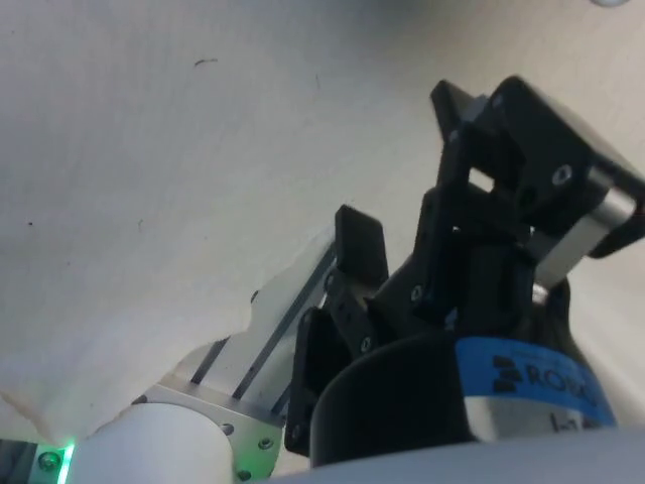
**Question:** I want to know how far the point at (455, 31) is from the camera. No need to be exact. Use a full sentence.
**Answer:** By my estimate, the point at (455, 31) is 17 inches from the camera.

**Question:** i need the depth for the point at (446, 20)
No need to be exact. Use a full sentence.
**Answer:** The estimated depth of the point at (446, 20) from the camera is 17 inches.

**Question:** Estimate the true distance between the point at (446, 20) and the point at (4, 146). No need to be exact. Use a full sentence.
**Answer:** A straight line from the point at (446, 20) to the point at (4, 146) would be 13 inches long.

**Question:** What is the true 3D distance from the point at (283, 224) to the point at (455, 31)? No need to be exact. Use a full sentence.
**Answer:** A straight line from the point at (283, 224) to the point at (455, 31) would be 7 inches long.

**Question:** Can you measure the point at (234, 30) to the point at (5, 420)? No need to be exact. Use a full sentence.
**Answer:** Going straight from the point at (234, 30) to the point at (5, 420) covers 13 inches.

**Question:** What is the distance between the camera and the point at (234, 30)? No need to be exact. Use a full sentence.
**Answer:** The distance from the camera to the point at (234, 30) is 16 inches.

